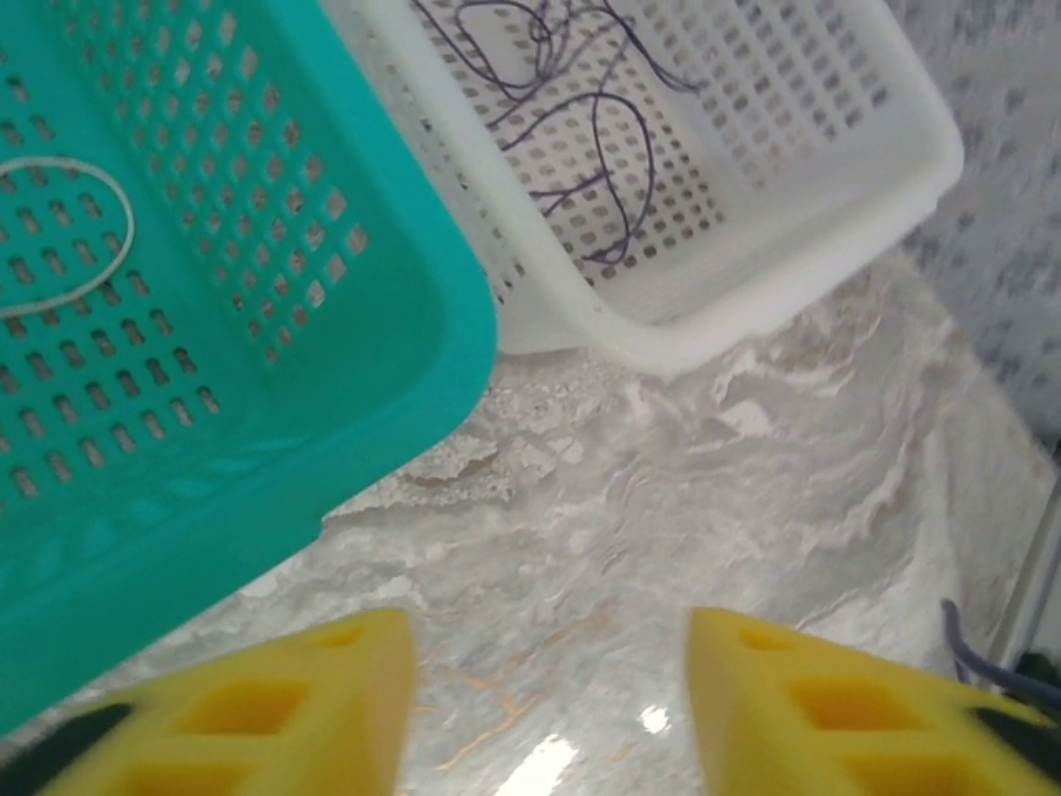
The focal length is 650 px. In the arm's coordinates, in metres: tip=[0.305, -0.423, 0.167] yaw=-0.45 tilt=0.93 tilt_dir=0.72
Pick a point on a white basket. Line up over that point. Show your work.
White basket: at (796, 266)
Going straight down, the gripper lands at: (343, 652)
Offset right in the picture: about 0.113 m
Offset up in the picture: about 0.119 m
Picture right, in the arm's axes = (cos(yaw), sin(yaw)) = (cos(-0.45), sin(-0.45)) = (0.900, -0.435)
Picture up, in the arm's axes = (-sin(yaw), cos(yaw)) = (0.435, 0.900)
Move = offset right * picture right + offset up * picture up = 0.113 * (0.900, -0.435) + 0.119 * (0.435, 0.900) = (0.153, 0.058) m
New position = tip + move = (0.305, -0.423) + (0.153, 0.058) = (0.458, -0.365) m
Distance to move = sqrt(0.153^2 + 0.058^2) = 0.164 m
Lined up before moving (within 0.02 m)? 0.164 >= 0.02, so no
